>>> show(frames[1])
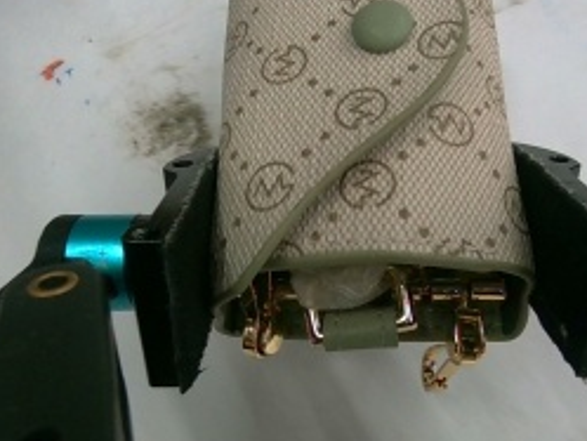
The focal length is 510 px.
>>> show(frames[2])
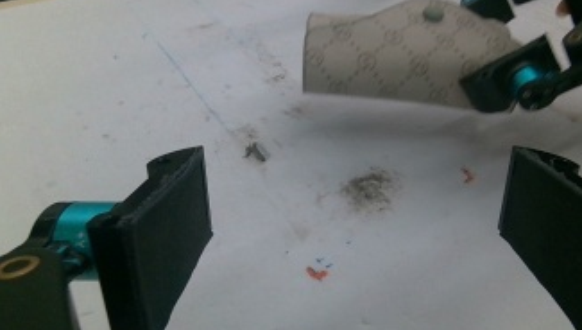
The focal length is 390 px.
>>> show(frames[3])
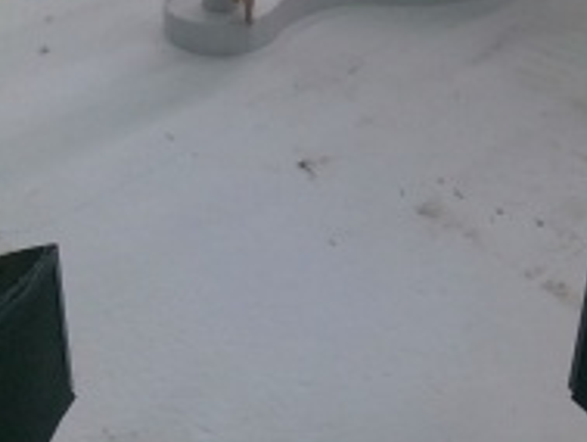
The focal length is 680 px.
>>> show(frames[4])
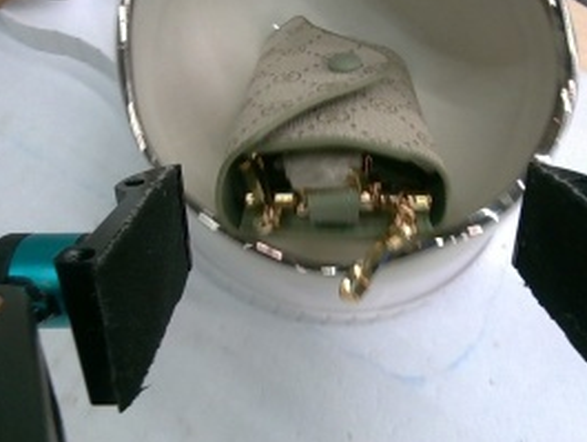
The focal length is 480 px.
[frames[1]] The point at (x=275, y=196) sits 8.6 cm from the camera.
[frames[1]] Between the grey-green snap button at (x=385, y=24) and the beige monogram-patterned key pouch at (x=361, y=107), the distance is 1.6 cm.
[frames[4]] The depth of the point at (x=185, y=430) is 17.7 cm.
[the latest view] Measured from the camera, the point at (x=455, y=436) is 18.6 cm away.
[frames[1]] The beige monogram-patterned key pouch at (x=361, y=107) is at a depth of 8.7 cm.
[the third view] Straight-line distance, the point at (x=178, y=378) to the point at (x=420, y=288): 8.3 cm.
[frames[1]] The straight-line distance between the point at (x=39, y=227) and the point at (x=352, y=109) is 10.5 cm.
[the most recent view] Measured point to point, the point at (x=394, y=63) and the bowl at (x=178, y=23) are 7.6 cm apart.
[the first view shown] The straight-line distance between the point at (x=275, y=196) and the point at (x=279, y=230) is 0.6 cm.
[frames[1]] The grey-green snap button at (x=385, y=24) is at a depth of 8.9 cm.
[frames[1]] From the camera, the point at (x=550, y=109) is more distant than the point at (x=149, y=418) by 3.3 cm.
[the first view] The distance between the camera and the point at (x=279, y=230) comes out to 8.4 cm.
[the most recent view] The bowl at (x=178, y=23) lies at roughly 15.1 cm from the camera.
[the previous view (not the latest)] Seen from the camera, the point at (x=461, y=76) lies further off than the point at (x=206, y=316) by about 11.1 cm.
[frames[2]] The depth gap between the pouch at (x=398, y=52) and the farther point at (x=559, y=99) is 5.4 cm.
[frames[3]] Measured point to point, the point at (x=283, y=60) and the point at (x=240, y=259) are 13.3 cm apart.
